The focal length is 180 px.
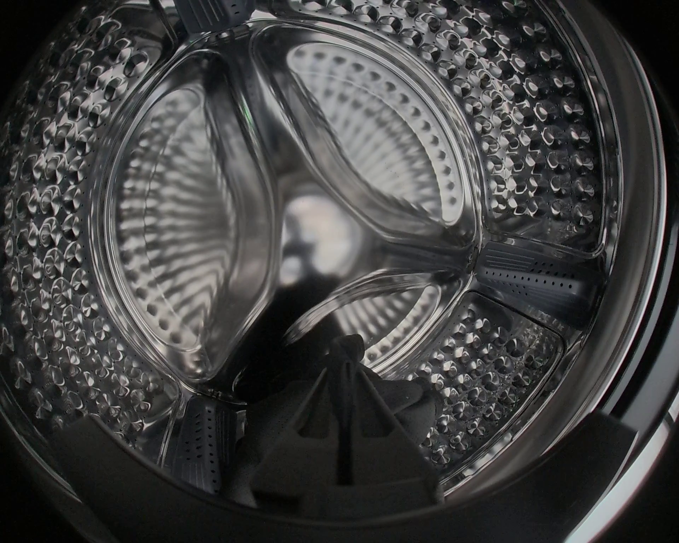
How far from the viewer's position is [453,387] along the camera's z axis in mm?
199

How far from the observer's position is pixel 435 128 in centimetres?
19.6

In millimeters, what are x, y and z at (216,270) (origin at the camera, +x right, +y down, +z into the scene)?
(-106, -1, 142)

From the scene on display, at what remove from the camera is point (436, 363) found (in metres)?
0.238

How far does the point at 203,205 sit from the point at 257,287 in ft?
0.273

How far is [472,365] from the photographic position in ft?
0.655

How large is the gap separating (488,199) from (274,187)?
271 millimetres

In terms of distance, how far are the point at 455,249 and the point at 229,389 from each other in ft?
1.138

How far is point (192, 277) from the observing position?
142 millimetres

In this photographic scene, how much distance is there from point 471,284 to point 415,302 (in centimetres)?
10.0

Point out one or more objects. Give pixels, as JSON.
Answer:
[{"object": "steel drum", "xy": [368, 141]}]

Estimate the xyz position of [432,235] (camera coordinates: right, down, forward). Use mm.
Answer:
(110, -42, 199)

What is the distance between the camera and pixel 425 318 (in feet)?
0.879

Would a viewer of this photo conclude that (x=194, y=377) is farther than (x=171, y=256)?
Yes

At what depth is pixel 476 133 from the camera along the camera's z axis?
165mm

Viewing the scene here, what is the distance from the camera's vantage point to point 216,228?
13.2 centimetres

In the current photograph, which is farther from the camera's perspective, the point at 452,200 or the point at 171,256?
the point at 452,200

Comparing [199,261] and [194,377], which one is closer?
[199,261]
